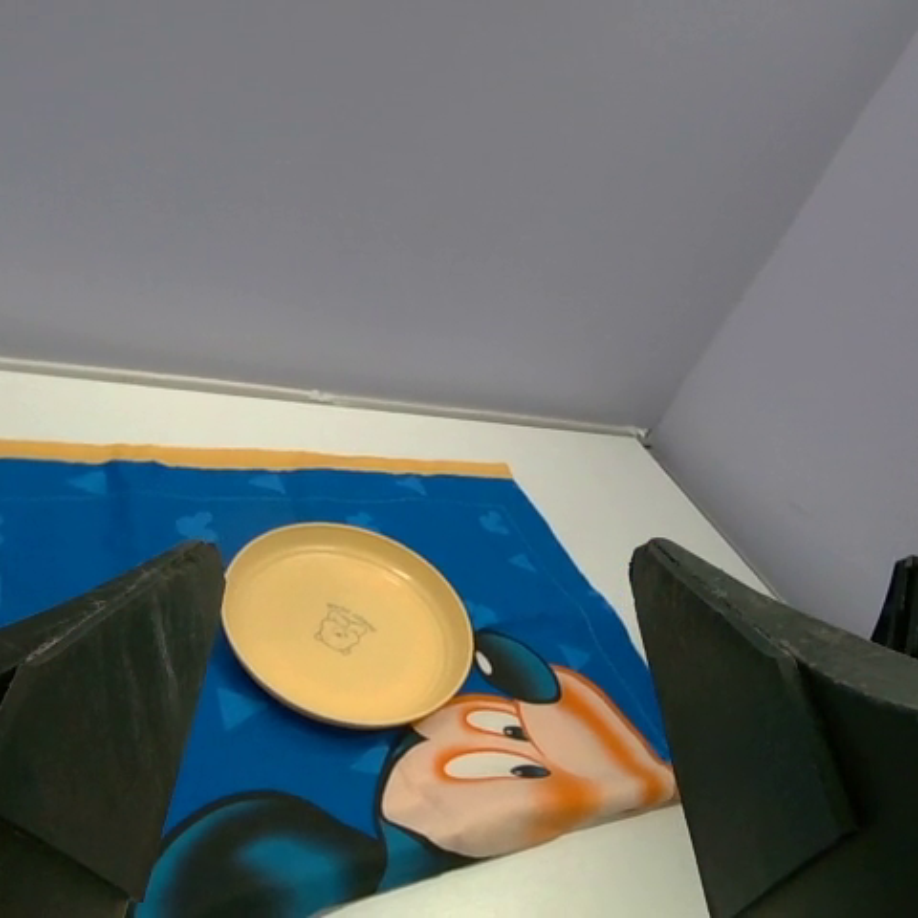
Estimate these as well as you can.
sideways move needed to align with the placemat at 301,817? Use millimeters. 88 millimeters left
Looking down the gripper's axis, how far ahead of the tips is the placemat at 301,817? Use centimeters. 3.9 centimeters
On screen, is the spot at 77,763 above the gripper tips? no
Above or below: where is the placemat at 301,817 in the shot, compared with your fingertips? below
